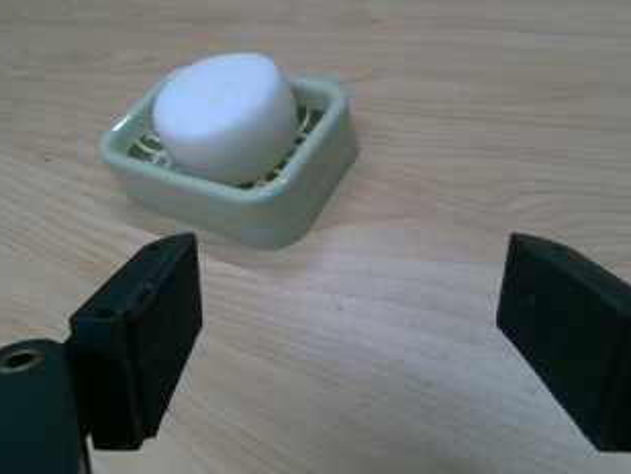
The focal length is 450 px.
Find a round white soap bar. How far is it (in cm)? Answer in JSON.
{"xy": [225, 105], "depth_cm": 19.2}
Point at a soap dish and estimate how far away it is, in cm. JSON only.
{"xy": [262, 213], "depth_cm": 18.9}
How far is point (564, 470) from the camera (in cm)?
13.4
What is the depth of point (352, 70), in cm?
27.9
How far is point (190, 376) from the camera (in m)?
0.178
